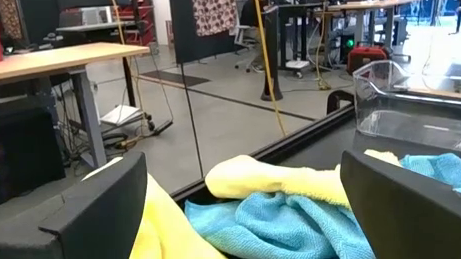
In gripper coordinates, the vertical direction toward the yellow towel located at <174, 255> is down.
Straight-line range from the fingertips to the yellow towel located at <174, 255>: 21.1 centimetres.
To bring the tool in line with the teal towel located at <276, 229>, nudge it right.
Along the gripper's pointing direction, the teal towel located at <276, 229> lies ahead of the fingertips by 15.4 centimetres.
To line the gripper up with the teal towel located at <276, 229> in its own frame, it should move 4.9 centimetres right and 15.4 centimetres down.
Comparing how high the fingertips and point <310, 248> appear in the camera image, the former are higher.
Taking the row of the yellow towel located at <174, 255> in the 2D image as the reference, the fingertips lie above it.
